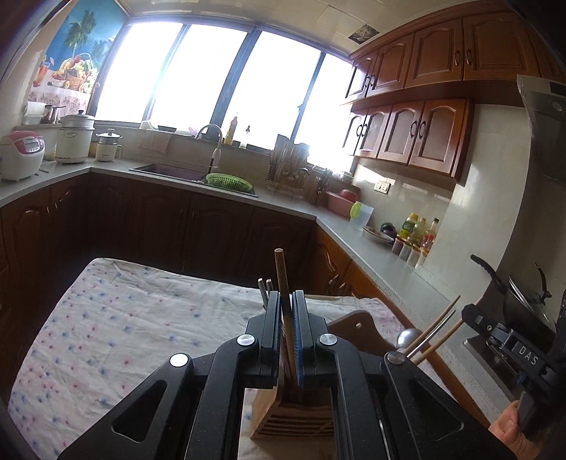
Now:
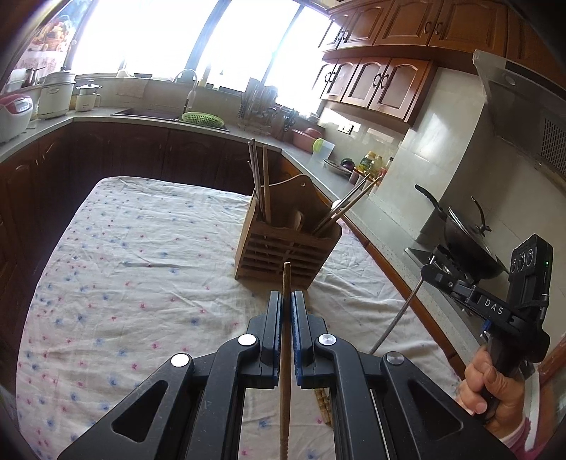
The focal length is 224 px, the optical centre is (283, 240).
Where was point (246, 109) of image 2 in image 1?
[275, 170]
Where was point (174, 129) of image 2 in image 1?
[197, 192]
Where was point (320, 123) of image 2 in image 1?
[354, 182]
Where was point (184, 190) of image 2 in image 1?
[191, 288]
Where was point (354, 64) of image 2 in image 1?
[386, 113]
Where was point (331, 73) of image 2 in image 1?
[363, 126]
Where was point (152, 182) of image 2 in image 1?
[152, 272]
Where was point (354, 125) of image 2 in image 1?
[391, 183]
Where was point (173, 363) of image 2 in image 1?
on the gripper
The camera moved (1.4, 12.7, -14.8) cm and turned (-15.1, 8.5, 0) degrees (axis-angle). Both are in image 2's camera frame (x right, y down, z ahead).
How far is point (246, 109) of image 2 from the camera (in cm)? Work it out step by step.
Match in image 1: (275, 170)
Lens distortion: too large to triangulate
Estimated depth ~ 165.3 cm
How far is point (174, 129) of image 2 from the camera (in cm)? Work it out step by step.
Match in image 1: (197, 192)
Lens distortion: too large to triangulate
Estimated depth ~ 115.7 cm
